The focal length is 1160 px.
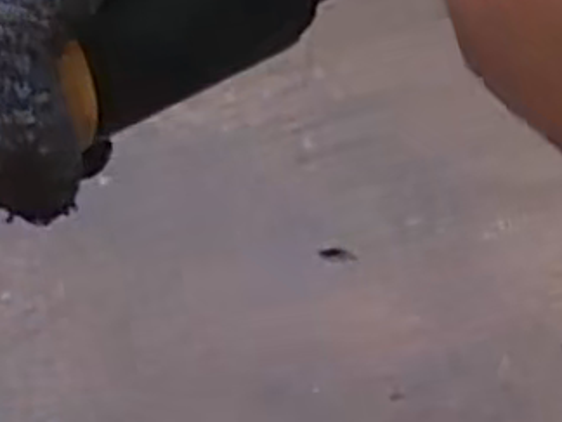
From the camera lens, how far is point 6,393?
64.0 cm

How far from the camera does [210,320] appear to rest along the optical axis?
72.6 centimetres

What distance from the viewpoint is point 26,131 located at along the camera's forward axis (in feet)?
0.98

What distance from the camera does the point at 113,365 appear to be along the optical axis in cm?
67.9

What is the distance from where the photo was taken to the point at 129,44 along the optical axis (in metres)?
0.35

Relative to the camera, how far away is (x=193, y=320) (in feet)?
2.37

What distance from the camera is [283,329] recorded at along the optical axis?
28.87 inches

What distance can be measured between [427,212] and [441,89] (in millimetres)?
140

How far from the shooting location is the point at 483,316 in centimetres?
76.7

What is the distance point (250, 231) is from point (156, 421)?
188 millimetres

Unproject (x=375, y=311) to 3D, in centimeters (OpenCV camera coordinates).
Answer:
(6.0, 6.5, 76.2)

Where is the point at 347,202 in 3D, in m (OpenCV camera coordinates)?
(0.047, -0.006, 0.851)

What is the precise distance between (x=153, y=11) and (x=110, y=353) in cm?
37.0

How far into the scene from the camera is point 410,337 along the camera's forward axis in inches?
29.31

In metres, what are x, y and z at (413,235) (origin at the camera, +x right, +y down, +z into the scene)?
(0.091, 0.017, 0.829)

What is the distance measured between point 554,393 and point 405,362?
8.9 centimetres
